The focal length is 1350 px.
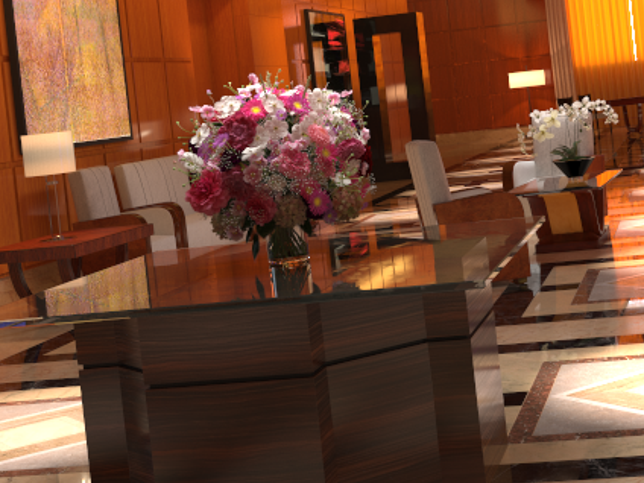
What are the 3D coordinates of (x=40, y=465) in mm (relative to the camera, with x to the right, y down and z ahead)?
(-1070, 850, 5461)

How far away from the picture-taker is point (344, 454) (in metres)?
4.17

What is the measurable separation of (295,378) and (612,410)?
1.61 m

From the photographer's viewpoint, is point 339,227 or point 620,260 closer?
point 620,260

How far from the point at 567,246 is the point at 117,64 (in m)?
4.65

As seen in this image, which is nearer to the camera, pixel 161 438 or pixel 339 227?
pixel 161 438

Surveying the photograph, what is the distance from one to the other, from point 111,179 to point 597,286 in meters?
4.53

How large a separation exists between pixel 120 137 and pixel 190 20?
11.3ft

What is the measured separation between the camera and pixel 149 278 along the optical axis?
4.67m

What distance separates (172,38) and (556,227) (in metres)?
5.33

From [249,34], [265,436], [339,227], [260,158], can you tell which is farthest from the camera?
[249,34]

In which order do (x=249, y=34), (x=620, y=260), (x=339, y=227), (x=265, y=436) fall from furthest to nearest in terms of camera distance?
(x=249, y=34) > (x=339, y=227) > (x=620, y=260) > (x=265, y=436)

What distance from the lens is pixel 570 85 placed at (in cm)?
3062

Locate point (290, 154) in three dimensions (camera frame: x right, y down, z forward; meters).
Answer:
(-0.10, -0.28, 4.39)

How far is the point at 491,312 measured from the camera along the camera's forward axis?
4715 mm

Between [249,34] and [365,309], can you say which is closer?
[365,309]

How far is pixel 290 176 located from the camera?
437cm

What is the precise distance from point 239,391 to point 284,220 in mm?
646

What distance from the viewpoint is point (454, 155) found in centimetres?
2592

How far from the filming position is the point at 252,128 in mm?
4413

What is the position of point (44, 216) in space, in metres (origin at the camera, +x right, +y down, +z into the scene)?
(-2.15, -0.21, 10.87)

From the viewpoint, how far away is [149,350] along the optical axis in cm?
411

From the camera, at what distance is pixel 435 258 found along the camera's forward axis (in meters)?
4.26
